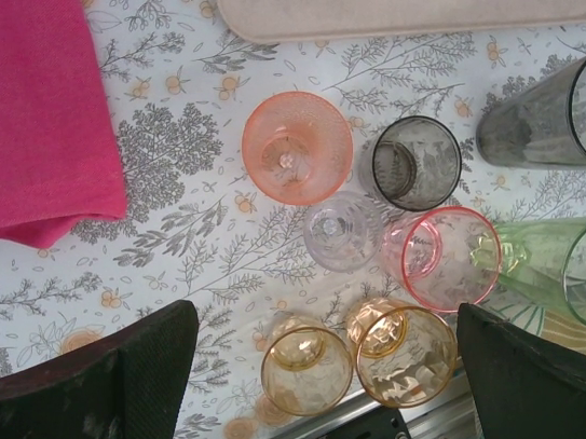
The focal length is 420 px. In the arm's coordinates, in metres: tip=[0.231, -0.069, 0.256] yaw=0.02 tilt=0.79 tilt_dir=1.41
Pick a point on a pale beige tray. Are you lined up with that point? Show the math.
Pale beige tray: pixel (264, 19)
Going straight down, the gripper lands at: (282, 251)
Offset right in the image ≈ -0.013 m
Offset up in the image ≈ 0.202 m
Image right, in the arm's axes = (cos(yaw), sin(yaw)) = (cos(0.02), sin(0.02)) = (1.000, 0.020)
Image up, in the arm's axes = (-sin(yaw), cos(yaw)) = (-0.020, 1.000)
Move = offset right × image right + offset up × image up = -0.013 × (1.000, 0.020) + 0.202 × (-0.020, 1.000) = (-0.017, 0.202) m
Target = tip + move = (0.231, -0.069) + (-0.017, 0.202) = (0.214, 0.133) m
Distance to move = √((-0.017)² + 0.202²) = 0.203 m
Lined up (within 0.02 m)? 0.203 ≥ 0.02, so no
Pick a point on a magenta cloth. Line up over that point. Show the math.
Magenta cloth: pixel (51, 167)
Going straight down, the gripper lands at: (282, 251)
Offset right in the image ≈ -0.179 m
Offset up in the image ≈ 0.072 m
Image right, in the arm's axes = (cos(yaw), sin(yaw)) = (cos(0.02), sin(0.02)) = (1.000, 0.020)
Image up, in the arm's axes = (-sin(yaw), cos(yaw)) = (-0.020, 1.000)
Move = offset right × image right + offset up × image up = -0.179 × (1.000, 0.020) + 0.072 × (-0.020, 1.000) = (-0.180, 0.068) m
Target = tip + move = (0.231, -0.069) + (-0.180, 0.068) = (0.051, -0.001) m
Distance to move = √((-0.180)² + 0.068²) = 0.192 m
Lined up to begin with (within 0.02 m)? 0.192 ≥ 0.02, so no
